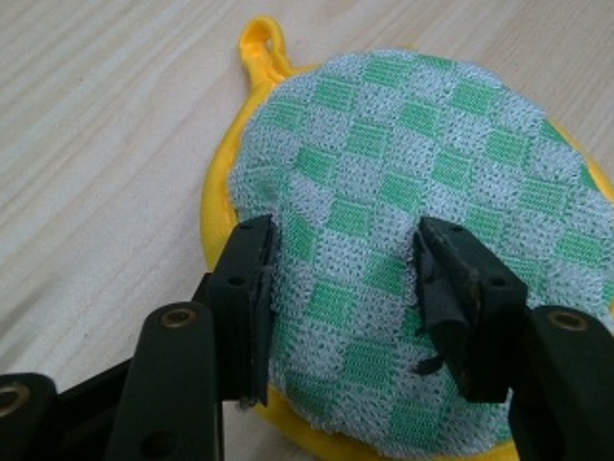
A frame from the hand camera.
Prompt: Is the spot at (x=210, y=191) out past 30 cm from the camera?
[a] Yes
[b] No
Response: [b] No

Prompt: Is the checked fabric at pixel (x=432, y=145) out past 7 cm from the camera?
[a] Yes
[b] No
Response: [a] Yes

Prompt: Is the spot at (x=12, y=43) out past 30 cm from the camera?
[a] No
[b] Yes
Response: [a] No

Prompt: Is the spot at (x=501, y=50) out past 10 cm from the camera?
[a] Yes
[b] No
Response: [a] Yes

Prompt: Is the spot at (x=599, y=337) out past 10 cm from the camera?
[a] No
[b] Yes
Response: [a] No

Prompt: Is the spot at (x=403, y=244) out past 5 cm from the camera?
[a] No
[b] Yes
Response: [b] Yes

